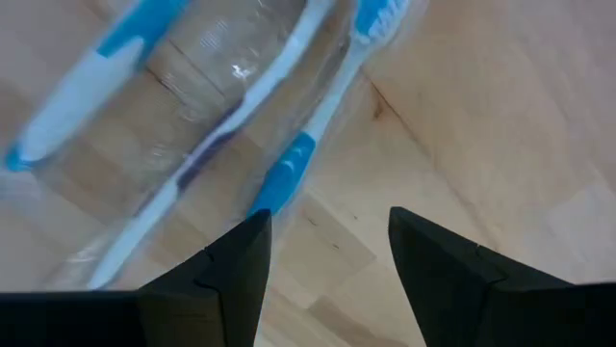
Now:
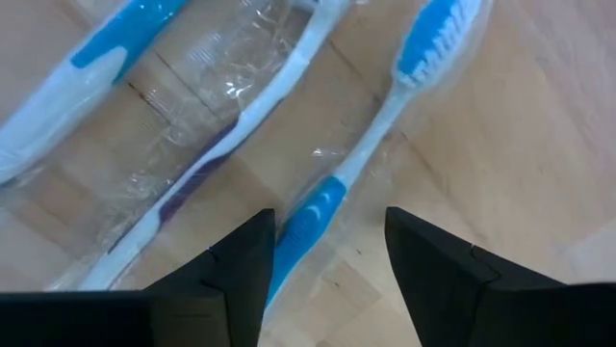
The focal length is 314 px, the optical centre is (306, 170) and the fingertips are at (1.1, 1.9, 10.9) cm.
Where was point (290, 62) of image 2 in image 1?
[288, 45]
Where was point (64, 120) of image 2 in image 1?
[93, 104]
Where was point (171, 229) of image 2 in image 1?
[188, 196]
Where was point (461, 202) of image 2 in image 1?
[448, 172]
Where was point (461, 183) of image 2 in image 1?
[447, 154]
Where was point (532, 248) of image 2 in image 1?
[515, 213]
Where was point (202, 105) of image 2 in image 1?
[212, 86]
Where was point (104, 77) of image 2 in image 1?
[126, 64]
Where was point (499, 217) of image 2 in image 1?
[483, 185]
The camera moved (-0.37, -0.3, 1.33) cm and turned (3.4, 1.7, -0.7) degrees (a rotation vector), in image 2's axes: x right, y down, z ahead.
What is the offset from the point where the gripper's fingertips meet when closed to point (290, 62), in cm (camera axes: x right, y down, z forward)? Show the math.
Same point in image 1: (288, 45)
Lens distortion: small, but the parallax is too slight for a reliable depth
Estimated depth ≈ 9.5 cm
Right of the camera = (x - centre x) × depth / focal length = (290 - 306) × 9.5 / 314 = -0.5 cm
Down from the camera = (y - centre y) × depth / focal length = (62 - 170) × 9.5 / 314 = -3.3 cm
Offset = (right, down, depth) - fingertips = (-0.5, -3.3, 9.5) - (1.1, 1.9, 10.9) = (-1.6, -5.2, -1.4) cm
Between the fingers? no
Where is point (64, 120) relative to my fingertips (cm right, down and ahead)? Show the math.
Same point in image 1: (93, 104)
Lens distortion: small
Corrected for the turn = (93, 104) rotated by (-3.4, -1.7, 0.7) degrees = (82, 119)
Parallax in x = 82 - 64 = 18 px
Pixels from centre = 82 - 306 = -224 px
Depth = (focal length × move right - pixels from centre × move ahead) / parallax = (314 × (-0.37) - (-224) × 1.33) / 18 = (-116.18 - (-297.92)) / 18 = 181.74 / 18 = 10.1 cm
Right of the camera = (x - centre x) × depth / focal length = (64 - 306) × 10.1 / 314 = -7.8 cm
Down from the camera = (y - centre y) × depth / focal length = (120 - 170) × 10.1 / 314 = -1.6 cm
Offset = (right, down, depth) - fingertips = (-7.8, -1.6, 10.1) - (1.1, 1.9, 10.9) = (-8.9, -3.5, -0.8) cm
Between the fingers? no
